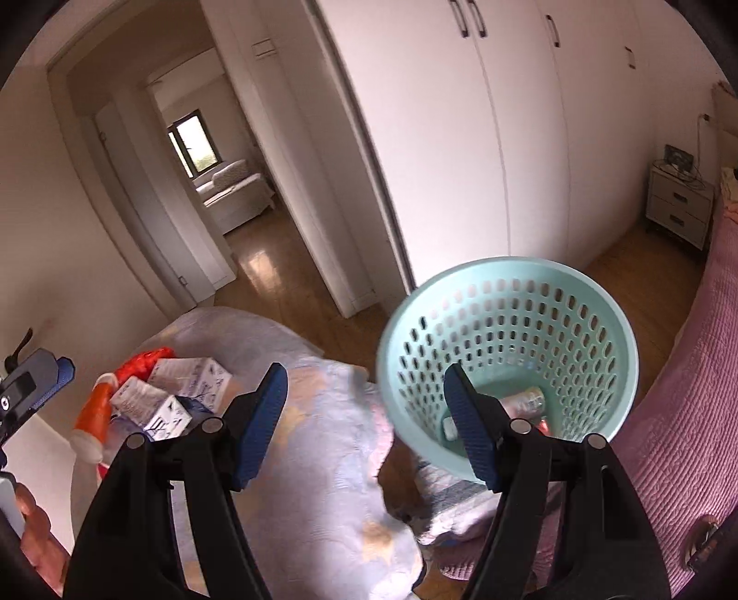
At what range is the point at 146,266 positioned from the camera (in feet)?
3.606

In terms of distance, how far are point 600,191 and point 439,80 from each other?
0.970 m

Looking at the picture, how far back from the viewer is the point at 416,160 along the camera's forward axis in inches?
21.84

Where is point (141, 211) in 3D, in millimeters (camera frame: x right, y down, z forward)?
(-1850, -717, 1690)

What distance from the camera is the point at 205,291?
230.0 centimetres

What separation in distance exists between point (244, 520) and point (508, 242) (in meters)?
0.907

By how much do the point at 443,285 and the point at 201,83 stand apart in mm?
5258

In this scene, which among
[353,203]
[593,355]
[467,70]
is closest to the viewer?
[593,355]

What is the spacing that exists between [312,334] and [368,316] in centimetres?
31.3

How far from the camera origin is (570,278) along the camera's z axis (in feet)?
0.887

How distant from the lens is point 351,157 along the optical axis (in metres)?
0.633

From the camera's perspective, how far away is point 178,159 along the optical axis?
1.836 metres

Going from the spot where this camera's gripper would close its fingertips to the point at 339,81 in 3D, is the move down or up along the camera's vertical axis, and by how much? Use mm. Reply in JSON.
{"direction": "up", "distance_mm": 467}

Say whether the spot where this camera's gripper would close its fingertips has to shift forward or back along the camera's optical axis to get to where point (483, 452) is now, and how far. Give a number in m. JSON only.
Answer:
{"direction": "back", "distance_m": 0.057}

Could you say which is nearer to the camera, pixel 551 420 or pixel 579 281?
pixel 579 281

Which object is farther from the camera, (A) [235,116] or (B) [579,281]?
(A) [235,116]

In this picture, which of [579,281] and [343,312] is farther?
[343,312]

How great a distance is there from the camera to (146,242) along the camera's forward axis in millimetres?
1800

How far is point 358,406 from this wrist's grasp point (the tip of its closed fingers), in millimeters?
159

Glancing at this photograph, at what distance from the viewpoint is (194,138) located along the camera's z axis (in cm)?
375.4

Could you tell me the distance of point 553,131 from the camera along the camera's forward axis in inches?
25.19

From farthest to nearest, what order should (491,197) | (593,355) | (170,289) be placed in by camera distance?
1. (170,289)
2. (491,197)
3. (593,355)

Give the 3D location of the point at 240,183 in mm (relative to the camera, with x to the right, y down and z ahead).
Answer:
(-1856, -1690, 3589)

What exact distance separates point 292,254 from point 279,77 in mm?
1657

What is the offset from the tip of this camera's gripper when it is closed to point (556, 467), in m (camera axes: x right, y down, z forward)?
(0.053, 0.012, -0.071)

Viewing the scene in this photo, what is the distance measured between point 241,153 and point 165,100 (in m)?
1.825

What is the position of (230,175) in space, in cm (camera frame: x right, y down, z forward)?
(-223.8, -201.4, 390.9)
